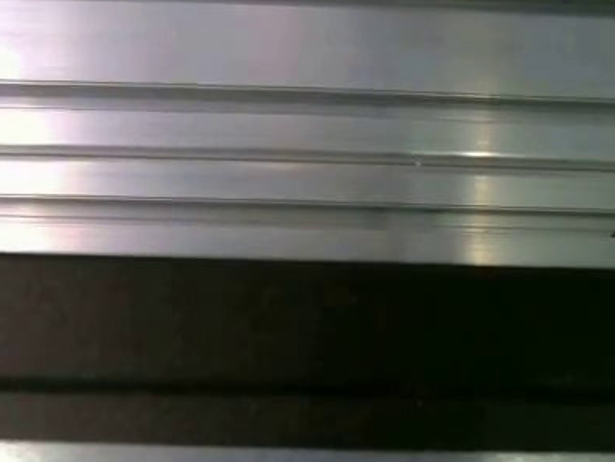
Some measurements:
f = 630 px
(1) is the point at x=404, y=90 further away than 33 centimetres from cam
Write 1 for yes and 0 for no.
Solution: 0
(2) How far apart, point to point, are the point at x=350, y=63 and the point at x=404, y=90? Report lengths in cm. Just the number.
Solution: 2.1
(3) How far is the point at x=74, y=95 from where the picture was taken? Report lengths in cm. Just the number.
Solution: 21.8
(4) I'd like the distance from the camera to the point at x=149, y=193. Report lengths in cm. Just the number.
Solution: 21.9
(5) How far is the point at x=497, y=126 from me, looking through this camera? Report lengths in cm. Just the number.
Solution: 23.1
